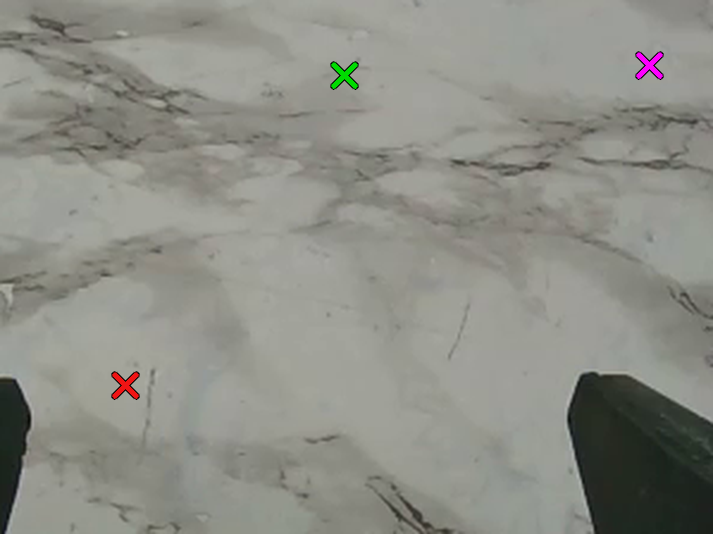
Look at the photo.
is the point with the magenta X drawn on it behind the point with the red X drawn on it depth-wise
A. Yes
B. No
A

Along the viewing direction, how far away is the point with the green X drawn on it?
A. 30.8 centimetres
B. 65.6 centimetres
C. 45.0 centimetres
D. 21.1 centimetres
A

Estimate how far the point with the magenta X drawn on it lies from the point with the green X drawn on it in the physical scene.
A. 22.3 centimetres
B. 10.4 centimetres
B

